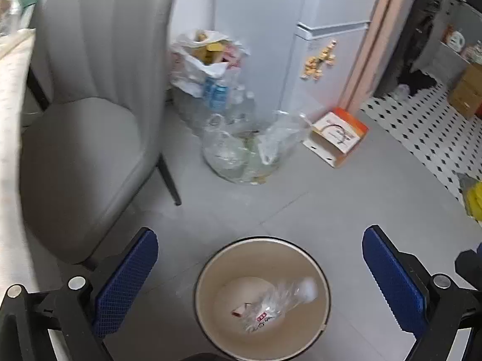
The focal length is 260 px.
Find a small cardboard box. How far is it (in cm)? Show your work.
Location: (338, 131)
Opposite edges: (317, 121), (352, 149)
Span in pixels = sqrt((352 - 317)^2 + (149 - 121)^2) = 45 px
Real span ≈ 20.5 cm
Distance from the camera = focal length * real span / span in pixels = 260 * 20.5 / 45 = 118.4 cm
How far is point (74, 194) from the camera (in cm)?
43.5
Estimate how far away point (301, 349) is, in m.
0.34
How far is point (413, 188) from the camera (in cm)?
113.4
